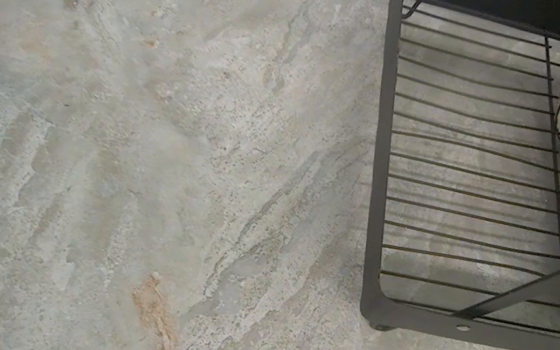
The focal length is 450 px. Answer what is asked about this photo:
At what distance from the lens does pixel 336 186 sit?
0.35 meters

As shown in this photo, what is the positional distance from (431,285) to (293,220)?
112 mm

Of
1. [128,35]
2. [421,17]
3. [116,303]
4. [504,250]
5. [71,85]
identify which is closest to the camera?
[116,303]

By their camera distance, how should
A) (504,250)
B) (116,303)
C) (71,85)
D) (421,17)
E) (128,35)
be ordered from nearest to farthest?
(116,303) → (504,250) → (71,85) → (128,35) → (421,17)

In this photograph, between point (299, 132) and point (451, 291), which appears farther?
point (299, 132)

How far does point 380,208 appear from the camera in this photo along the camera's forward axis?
27.2 centimetres

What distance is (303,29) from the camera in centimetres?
40.8

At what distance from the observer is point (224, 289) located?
30.8 cm

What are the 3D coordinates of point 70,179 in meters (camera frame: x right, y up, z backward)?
(-0.140, -0.005, -0.334)

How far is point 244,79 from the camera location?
38.1 cm

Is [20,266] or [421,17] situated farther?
[421,17]

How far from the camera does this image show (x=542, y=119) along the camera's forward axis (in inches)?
15.33

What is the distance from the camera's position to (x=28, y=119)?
1.150 ft

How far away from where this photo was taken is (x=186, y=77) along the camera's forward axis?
1.236 feet

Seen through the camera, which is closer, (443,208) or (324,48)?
(443,208)

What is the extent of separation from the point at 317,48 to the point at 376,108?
0.236 ft

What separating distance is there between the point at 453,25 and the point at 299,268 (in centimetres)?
26.8

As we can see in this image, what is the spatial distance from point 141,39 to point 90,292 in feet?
0.62

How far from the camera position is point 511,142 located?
1.231 ft

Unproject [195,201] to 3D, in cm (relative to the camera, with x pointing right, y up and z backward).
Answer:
(-5.7, -1.9, -33.3)

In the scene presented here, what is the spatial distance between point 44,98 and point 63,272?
4.89 inches

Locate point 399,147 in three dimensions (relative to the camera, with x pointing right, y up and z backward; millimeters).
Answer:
(100, 20, -365)

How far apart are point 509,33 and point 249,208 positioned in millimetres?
304
